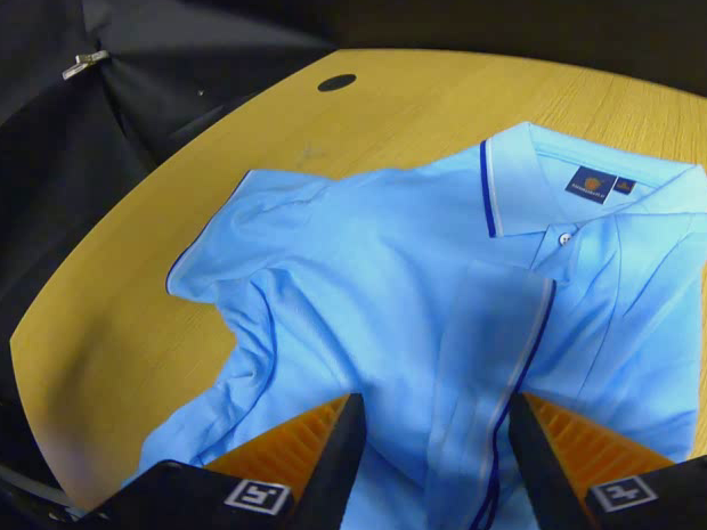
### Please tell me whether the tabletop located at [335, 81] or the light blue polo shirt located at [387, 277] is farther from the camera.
the tabletop

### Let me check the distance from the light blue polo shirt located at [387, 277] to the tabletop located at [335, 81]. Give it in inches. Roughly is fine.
14 in

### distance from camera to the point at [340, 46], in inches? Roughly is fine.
20 in

